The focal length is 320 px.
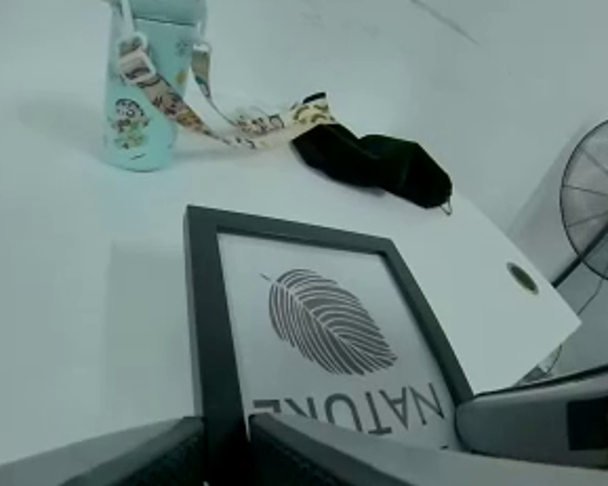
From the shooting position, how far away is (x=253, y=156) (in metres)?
0.42

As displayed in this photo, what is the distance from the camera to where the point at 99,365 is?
5.96 inches

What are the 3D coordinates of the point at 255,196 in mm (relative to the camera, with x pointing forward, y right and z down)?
(345, -51, -51)

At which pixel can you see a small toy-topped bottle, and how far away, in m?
[142, 83], 0.228 m

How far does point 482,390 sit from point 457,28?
2.634 ft

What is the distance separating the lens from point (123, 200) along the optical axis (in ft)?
0.84

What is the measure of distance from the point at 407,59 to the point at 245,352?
792mm

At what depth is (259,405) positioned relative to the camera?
0.402ft

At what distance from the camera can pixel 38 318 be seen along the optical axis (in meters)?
0.15

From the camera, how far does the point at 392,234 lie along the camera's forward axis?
41.1 centimetres

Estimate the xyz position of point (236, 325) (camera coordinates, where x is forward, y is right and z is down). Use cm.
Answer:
(13.7, -2.9, 3.7)

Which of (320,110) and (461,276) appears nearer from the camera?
(461,276)

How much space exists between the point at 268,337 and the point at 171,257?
0.13 m

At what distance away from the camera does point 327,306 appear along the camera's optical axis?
0.545 ft

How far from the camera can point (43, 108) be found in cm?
31.6

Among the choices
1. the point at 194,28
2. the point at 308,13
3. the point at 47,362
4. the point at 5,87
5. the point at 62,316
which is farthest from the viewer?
the point at 308,13

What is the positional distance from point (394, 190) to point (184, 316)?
38.9cm

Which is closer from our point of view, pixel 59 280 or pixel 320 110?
pixel 59 280
